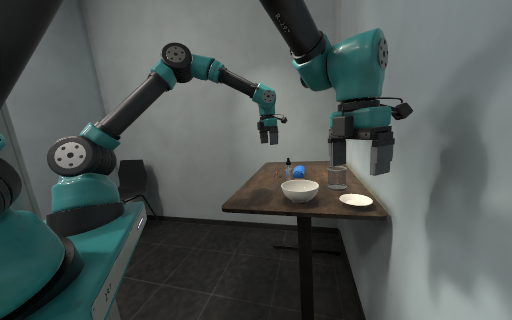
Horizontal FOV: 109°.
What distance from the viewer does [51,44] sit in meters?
1.770

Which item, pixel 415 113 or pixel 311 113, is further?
pixel 311 113

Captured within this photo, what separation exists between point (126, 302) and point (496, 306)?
169.3cm

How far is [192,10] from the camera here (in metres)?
1.709

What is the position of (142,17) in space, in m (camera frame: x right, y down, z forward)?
(-1.141, -1.432, 1.855)

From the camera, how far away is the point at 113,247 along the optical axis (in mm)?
422

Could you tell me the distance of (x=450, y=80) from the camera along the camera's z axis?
1.126ft

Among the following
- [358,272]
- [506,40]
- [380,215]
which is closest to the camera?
[506,40]

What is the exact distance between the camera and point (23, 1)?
17.2 centimetres

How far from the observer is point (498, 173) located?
261 mm

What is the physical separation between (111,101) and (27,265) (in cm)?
248.2

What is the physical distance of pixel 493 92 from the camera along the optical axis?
0.868 ft

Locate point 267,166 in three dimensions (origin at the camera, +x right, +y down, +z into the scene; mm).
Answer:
(90, 51, 1452)

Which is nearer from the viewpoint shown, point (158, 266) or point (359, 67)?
point (359, 67)

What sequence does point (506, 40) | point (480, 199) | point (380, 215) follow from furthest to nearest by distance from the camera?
point (380, 215)
point (480, 199)
point (506, 40)

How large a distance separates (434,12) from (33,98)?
2679 millimetres

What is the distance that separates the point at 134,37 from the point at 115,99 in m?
0.717

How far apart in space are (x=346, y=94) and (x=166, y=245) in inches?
79.87

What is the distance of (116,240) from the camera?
17.68 inches

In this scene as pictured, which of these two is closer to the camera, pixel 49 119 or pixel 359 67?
pixel 359 67

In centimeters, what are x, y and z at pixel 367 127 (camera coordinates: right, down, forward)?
(18.7, -5.4, 30.9)

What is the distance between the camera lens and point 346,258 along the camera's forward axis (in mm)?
1370

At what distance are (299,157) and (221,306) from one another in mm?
1252
